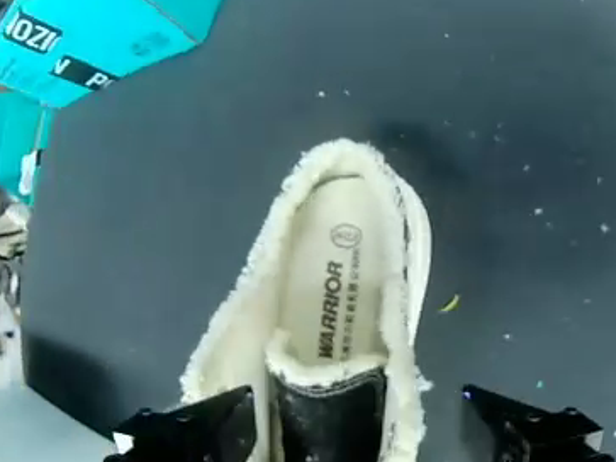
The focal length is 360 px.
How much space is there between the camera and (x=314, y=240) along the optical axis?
160 mm

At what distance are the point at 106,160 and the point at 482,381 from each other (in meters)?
0.37

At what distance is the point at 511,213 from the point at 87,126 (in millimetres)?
426

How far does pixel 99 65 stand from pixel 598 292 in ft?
1.52

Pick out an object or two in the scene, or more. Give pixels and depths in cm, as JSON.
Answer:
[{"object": "cream printed insole", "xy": [331, 309], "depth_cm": 14.9}]

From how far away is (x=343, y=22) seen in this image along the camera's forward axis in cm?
23.5

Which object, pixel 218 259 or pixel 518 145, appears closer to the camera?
pixel 518 145

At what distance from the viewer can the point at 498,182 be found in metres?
0.18

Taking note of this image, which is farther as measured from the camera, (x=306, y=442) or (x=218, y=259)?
(x=218, y=259)

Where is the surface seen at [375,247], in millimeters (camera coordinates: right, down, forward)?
(29, 7, 151)

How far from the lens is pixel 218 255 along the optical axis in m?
0.24

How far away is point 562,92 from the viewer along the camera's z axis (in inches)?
6.65

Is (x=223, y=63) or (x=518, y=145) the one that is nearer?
(x=518, y=145)

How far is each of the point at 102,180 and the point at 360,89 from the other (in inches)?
10.27

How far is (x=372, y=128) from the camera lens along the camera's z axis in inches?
8.38

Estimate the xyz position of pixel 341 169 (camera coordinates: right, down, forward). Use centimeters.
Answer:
(1.5, -2.9, 16.4)

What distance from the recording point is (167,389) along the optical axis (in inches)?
9.77

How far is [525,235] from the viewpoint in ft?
0.56
